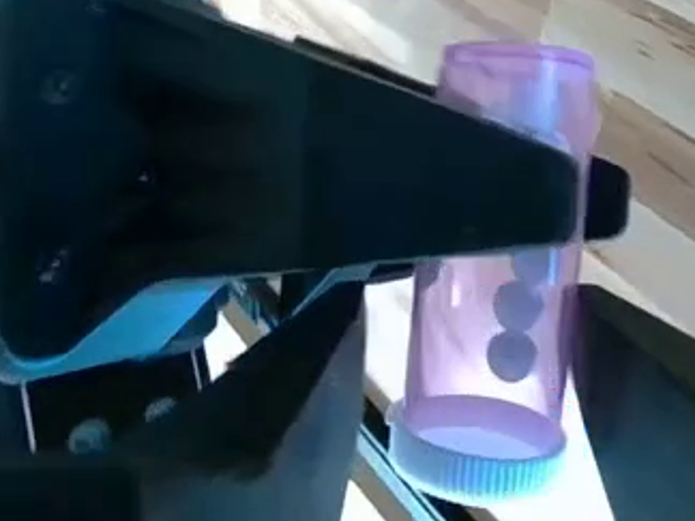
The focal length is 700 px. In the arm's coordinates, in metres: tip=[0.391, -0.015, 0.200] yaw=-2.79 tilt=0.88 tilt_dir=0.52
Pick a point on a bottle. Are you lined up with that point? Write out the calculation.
Bottle: at (503, 299)
Spot straight below the gripper: (480, 317)
Offset right in the image ≈ 0.004 m
Offset up in the image ≈ 0.005 m
Image right, in the arm's axes = (cos(yaw), sin(yaw)) = (cos(-2.79), sin(-2.79)) = (-0.939, -0.344)
Image up, in the arm's axes = (-sin(yaw), cos(yaw)) = (0.344, -0.939)
Move = offset right × image right + offset up × image up = 0.004 × (-0.939, -0.344) + 0.005 × (0.344, -0.939) = (-0.002, -0.006) m
Target = tip + move = (0.391, -0.015) + (-0.002, -0.006) = (0.389, -0.021) m
Length of the move = √((-0.002)² + (-0.006)²) = 0.006 m
Lined up (within 0.02 m)? 0.006 < 0.02, so yes
